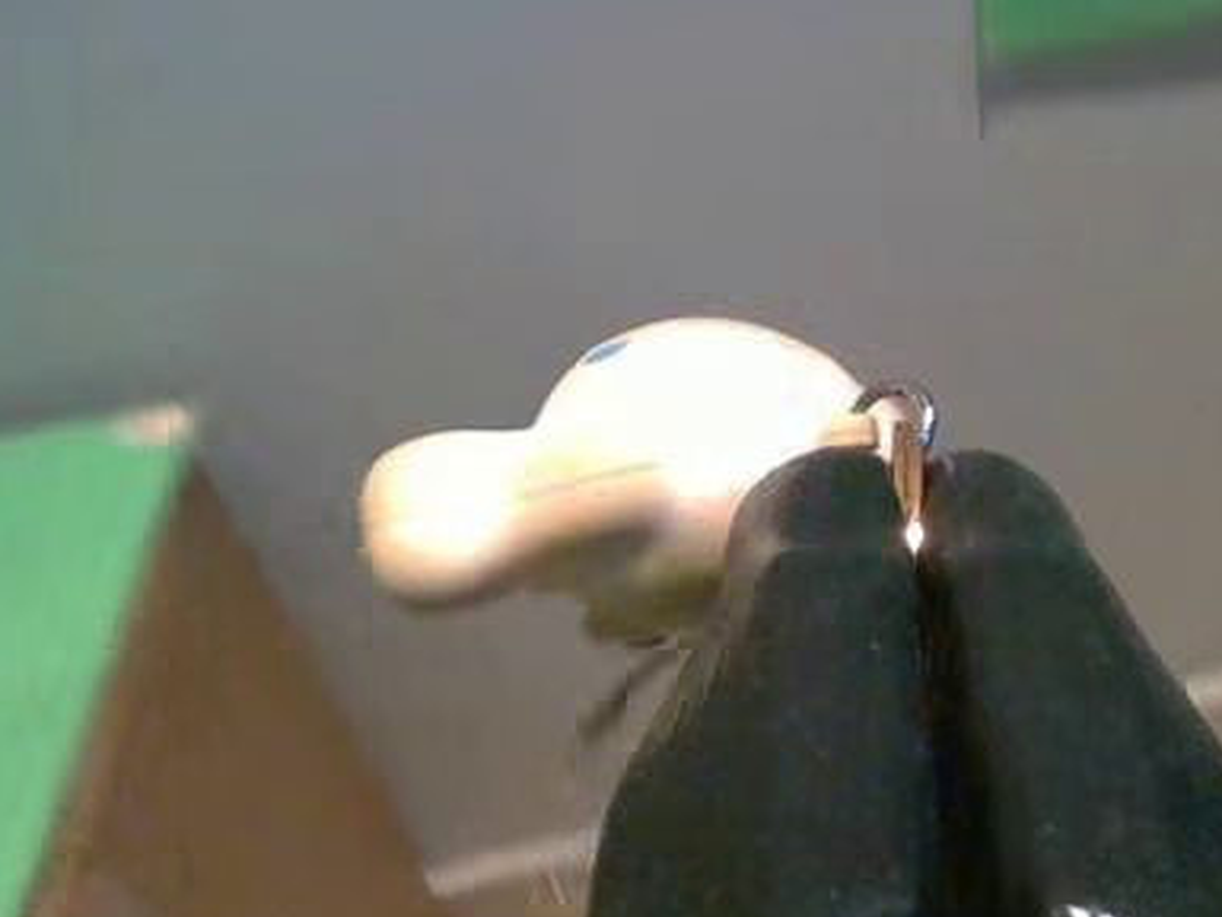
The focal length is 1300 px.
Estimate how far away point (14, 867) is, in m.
0.399
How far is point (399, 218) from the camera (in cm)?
56.8
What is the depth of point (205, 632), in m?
0.521
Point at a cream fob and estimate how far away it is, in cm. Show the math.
Pixel: (596, 485)
Opposite edges: (408, 601), (852, 379)
Size in pixels = sqrt((852 - 408)^2 + (601 - 379)^2) = 496 px
Actual size ≈ 4.2 cm
Depth = focal length * actual size / size in pixels = 1300 * 4.2 / 496 = 11.0 cm
